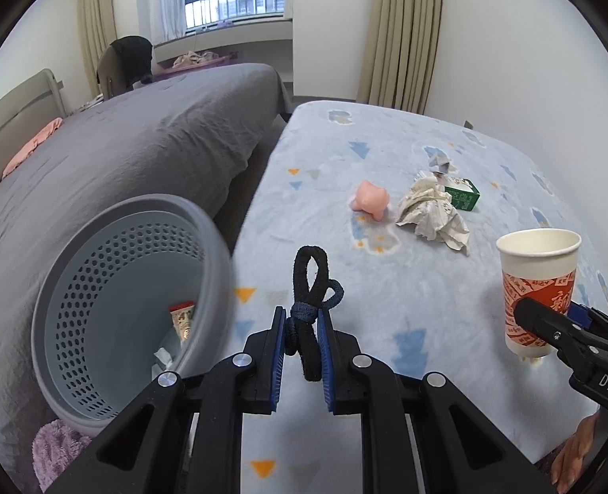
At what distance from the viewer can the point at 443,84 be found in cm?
115.2

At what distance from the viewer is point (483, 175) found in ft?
1.084

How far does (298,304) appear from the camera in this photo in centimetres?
12.1

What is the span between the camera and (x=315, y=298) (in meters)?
0.124

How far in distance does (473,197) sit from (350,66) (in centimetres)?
180.8

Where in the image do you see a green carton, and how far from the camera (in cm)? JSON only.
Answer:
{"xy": [464, 193], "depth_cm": 24.6}

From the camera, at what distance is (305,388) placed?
0.463ft

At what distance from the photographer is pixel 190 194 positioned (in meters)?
0.486

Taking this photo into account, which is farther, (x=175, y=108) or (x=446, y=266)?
(x=175, y=108)

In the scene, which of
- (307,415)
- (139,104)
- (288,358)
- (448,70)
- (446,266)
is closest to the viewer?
(307,415)

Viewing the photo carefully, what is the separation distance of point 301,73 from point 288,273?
1.960m

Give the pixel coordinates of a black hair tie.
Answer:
(310, 289)

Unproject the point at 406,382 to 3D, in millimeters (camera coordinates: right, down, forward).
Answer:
(34, 45, 67)

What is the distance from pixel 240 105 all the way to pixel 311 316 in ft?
2.449

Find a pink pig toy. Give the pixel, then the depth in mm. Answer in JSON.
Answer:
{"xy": [369, 199], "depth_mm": 218}

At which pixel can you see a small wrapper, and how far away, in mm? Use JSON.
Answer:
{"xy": [182, 317], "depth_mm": 358}

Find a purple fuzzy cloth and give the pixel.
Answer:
(55,452)

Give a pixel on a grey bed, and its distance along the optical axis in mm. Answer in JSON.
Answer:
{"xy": [123, 154], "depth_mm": 331}

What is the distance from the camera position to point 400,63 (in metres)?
1.263

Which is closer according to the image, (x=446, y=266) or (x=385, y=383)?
(x=385, y=383)

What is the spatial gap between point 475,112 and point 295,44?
136.9cm

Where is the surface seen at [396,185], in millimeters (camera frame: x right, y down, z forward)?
(117, -78, 287)

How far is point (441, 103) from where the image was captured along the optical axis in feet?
4.082
